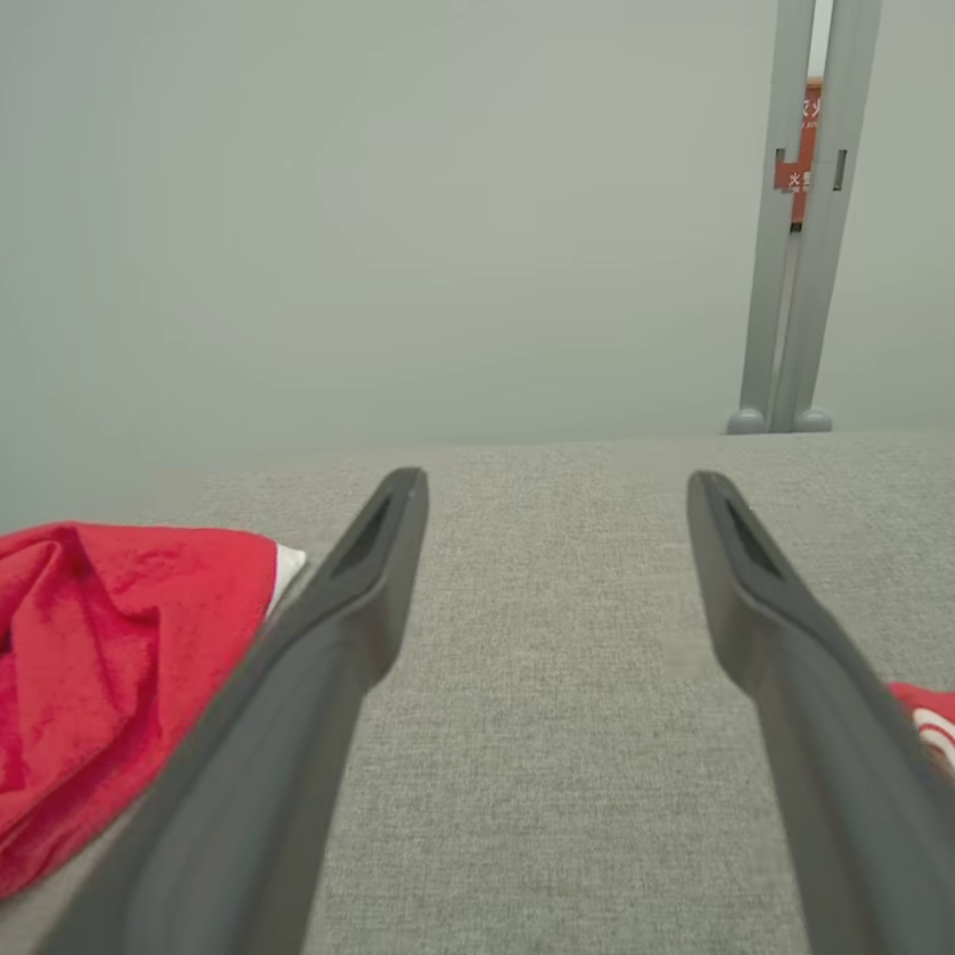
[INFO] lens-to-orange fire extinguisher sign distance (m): 0.591
